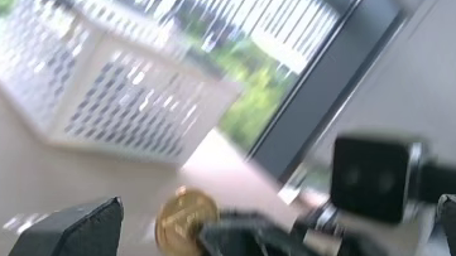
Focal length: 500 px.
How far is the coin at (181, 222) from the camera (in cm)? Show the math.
Physical size ≈ 1.8 cm
Opposite edges: (157, 213), (200, 230)
Apparent size = sqrt((200 - 157)^2 + (230 - 213)^2) = 46 px
Depth = focal length * physical size / apparent size = 500 * 1.8 / 46 = 19.6 cm
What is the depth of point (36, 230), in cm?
7.8
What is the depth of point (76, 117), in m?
0.482
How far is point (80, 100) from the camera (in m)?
0.470
